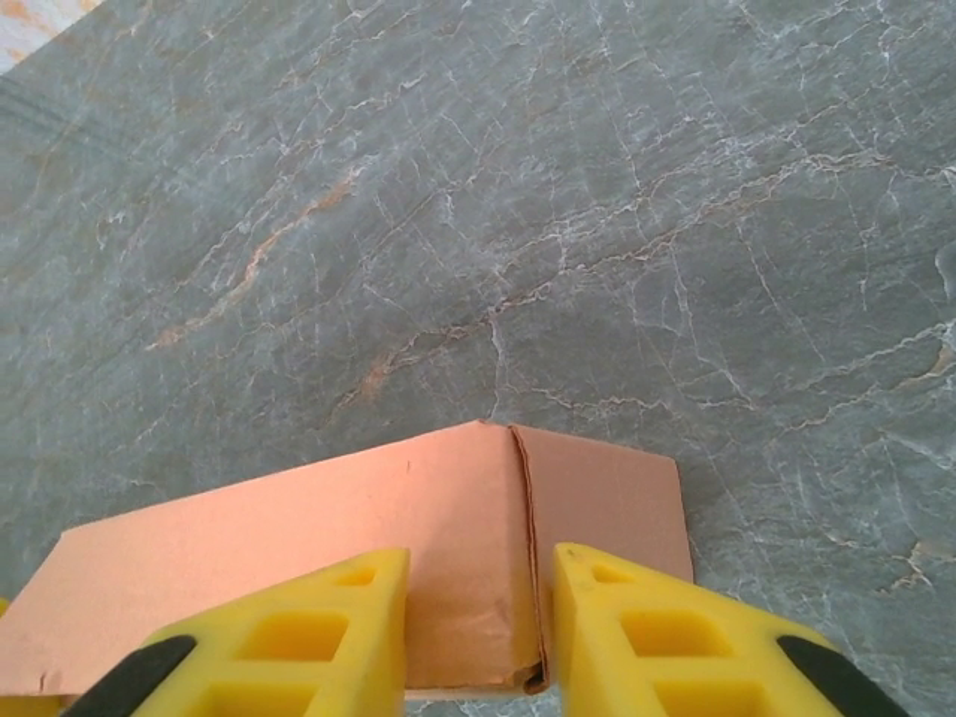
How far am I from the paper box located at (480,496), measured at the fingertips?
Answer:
approx. 1.2 centimeters
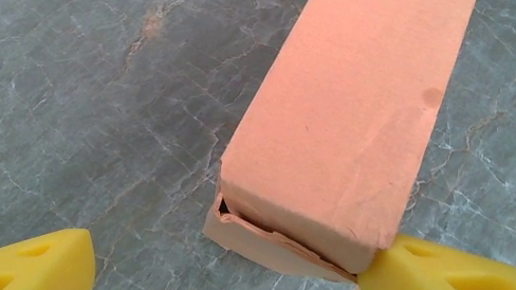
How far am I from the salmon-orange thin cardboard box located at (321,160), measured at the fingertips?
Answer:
approx. 3.0 centimeters
